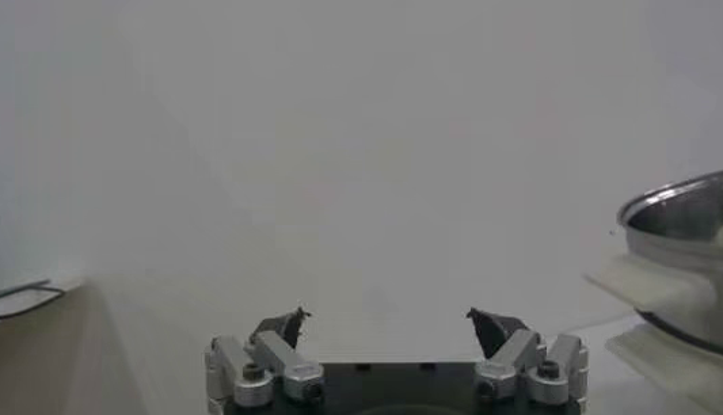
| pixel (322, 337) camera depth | 68cm. |
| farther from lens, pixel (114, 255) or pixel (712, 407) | Pixel (114, 255). |
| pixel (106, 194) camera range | 65cm. |
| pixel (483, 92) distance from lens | 61cm. |
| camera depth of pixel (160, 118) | 63cm. |
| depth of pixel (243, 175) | 64cm. |
